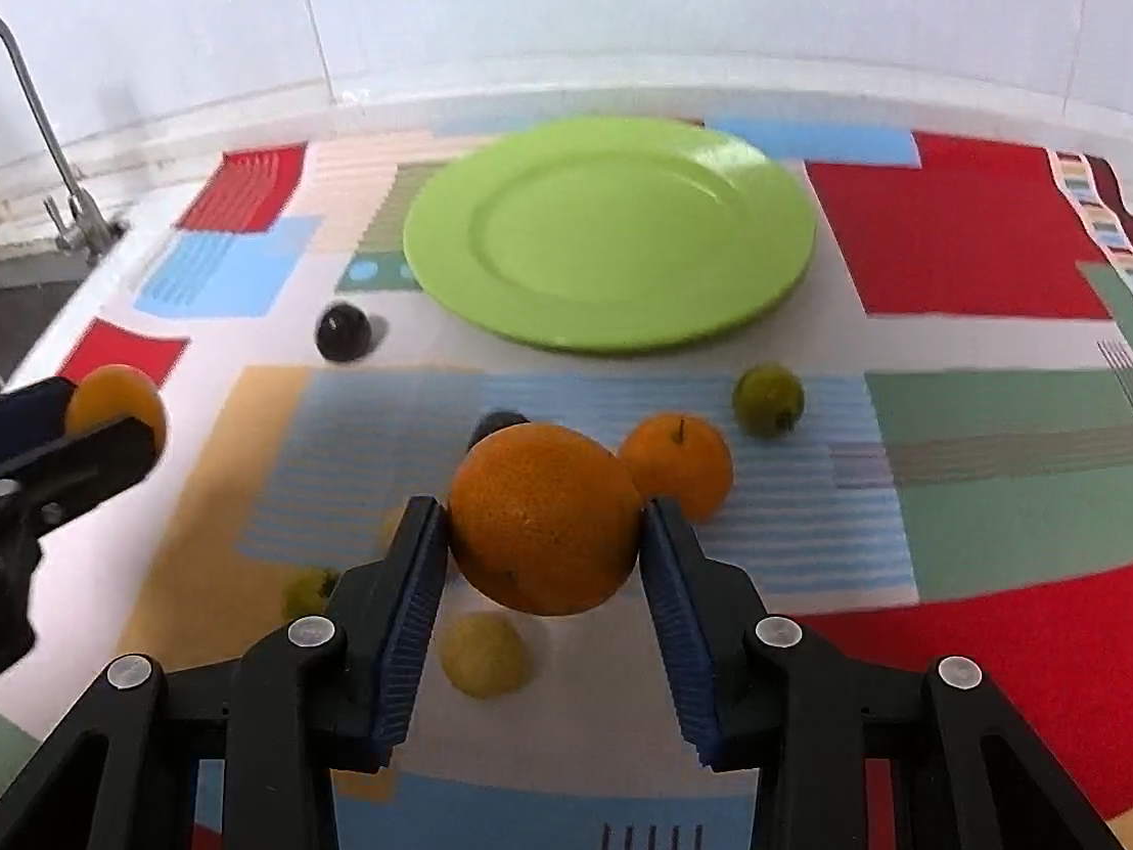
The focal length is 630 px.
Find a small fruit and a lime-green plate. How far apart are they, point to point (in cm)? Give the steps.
Small fruit: at (678, 454), depth: about 19.4 cm
Lime-green plate: at (593, 233), depth: about 33.5 cm
Offset in the image plane: about 9.5 cm
Depth offset = 33.5 - 19.4 = 14.1 cm
Straight-line distance = sqrt(offset in the image plane^2 + depth offset^2) = sqrt(9.5^2 + 14.1^2) = 17.0 cm
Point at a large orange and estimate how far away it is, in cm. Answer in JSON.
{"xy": [542, 505], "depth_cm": 10.7}
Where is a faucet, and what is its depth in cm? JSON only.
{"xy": [87, 237], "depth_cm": 41.9}
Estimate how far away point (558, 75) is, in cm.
40.7
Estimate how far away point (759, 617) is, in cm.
8.0
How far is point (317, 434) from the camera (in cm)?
25.6
